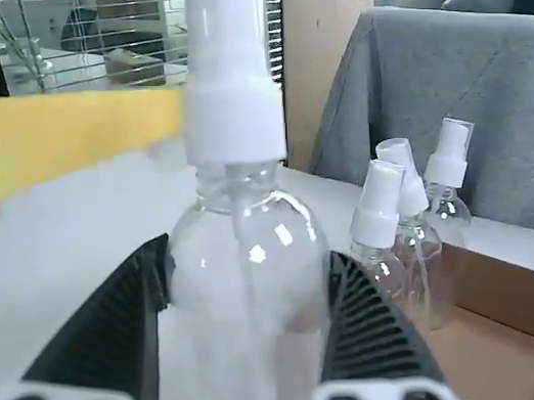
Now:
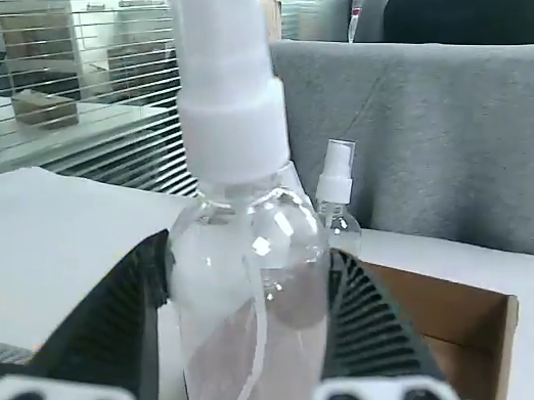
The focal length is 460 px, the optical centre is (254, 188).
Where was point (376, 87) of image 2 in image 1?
[493, 62]
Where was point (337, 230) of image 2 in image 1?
[443, 215]
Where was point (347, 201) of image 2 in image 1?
[459, 184]
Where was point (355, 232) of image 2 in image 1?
[463, 219]
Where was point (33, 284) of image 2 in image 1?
[128, 239]
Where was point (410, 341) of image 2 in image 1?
on the gripper
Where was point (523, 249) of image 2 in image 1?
out of view
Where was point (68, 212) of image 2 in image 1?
[158, 172]
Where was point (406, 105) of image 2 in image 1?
[526, 84]
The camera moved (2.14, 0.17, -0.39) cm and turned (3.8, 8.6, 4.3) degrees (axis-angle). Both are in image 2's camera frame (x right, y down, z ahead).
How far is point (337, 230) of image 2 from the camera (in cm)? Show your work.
Same point in image 1: (443, 215)
Lens distortion: small
Corrected for the turn = (443, 215) rotated by (-3.8, -8.6, -4.3) degrees = (370, 233)
Shift in x = 370 - 337 = 33 px
Pixels from centre = 370 - 254 = 116 px
Depth = (focal length · move right - pixels from centre · move ahead) / shift = (460 · 2.14 - 116 · (-0.39)) / 33 = (984.4 - (-45.24)) / 33 = 1029.64 / 33 = 31.2 cm
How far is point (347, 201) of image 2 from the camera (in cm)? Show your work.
Same point in image 1: (459, 184)
Lens distortion: small
Corrected for the turn = (459, 184) rotated by (-3.8, -8.6, -4.3) degrees = (381, 202)
Shift in x = 381 - 347 = 34 px
Pixels from centre = 381 - 254 = 127 px
Depth = (focal length · move right - pixels from centre · move ahead) / shift = (460 · 2.14 - 127 · (-0.39)) / 34 = (984.4 - (-49.53)) / 34 = 1033.93 / 34 = 30.4 cm
